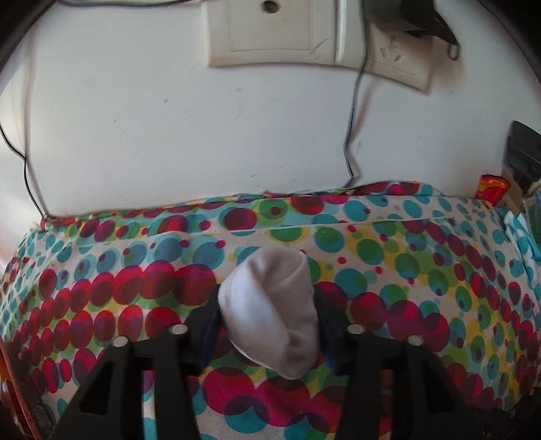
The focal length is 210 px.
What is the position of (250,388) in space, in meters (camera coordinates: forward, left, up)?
(0.088, 0.009, -0.082)

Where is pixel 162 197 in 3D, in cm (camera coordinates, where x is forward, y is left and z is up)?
(19.1, 10.6, 3.6)

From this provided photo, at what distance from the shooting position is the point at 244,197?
186 mm

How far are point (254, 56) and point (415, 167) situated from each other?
196mm

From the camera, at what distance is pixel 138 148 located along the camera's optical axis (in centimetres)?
14.7

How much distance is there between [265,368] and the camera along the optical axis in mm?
94

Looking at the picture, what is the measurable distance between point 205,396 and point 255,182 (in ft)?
0.568

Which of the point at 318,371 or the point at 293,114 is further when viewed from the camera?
the point at 293,114

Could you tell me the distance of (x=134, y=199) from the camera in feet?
0.617

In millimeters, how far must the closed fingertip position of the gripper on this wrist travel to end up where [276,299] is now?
48

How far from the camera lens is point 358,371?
0.052 meters

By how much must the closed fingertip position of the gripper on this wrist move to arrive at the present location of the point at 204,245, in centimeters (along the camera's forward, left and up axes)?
(2.0, 4.7, 2.6)

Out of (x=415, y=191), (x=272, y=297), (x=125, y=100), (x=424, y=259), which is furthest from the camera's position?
(x=415, y=191)

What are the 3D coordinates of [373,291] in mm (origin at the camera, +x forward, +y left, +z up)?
(125, -73, -40)

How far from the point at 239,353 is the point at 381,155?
203 millimetres

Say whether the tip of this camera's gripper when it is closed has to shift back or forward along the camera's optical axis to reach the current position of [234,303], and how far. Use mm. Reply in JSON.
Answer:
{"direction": "back", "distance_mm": 46}

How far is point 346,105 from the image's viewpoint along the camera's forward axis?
134 mm

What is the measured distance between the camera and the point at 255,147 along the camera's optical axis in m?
0.162

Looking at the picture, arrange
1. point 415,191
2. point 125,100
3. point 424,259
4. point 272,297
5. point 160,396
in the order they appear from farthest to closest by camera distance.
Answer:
point 415,191, point 424,259, point 125,100, point 272,297, point 160,396

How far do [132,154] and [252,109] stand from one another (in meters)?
0.114

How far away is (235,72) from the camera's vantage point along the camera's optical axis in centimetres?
11.3

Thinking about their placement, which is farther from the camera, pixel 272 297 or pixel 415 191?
pixel 415 191

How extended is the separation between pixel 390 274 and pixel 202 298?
5.24 inches

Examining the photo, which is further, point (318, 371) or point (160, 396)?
point (318, 371)

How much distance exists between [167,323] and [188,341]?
50 mm

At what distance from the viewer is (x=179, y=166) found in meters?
0.168

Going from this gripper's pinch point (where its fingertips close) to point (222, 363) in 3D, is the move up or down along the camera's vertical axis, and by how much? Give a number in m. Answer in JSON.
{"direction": "down", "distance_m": 0.037}
